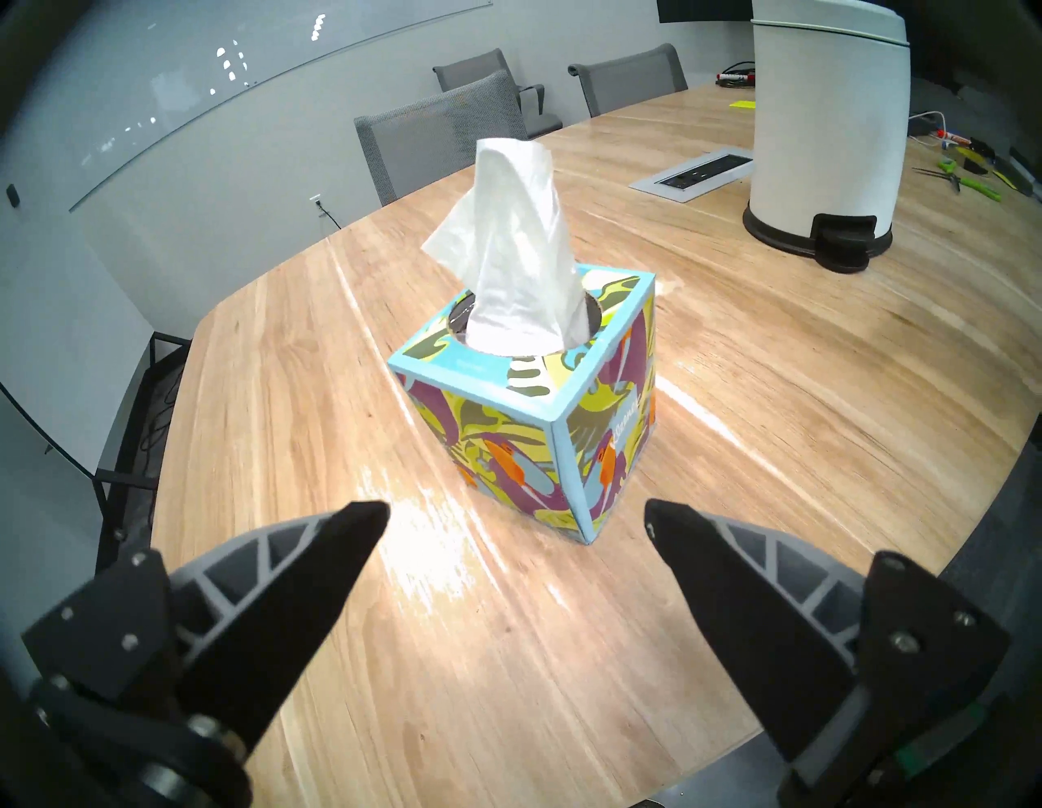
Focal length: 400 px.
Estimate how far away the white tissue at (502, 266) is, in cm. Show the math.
Real size ≈ 8.9 cm
Edge pixels: (475, 156), (525, 355)
Size in pixels = sqrt((525 - 475)^2 + (355 - 156)^2) = 205 px
Distance = focal length * real size / size in pixels = 400 * 8.9 / 205 = 17.4 cm
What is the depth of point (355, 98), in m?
2.004
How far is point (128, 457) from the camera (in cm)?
176.3
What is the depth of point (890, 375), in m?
0.273
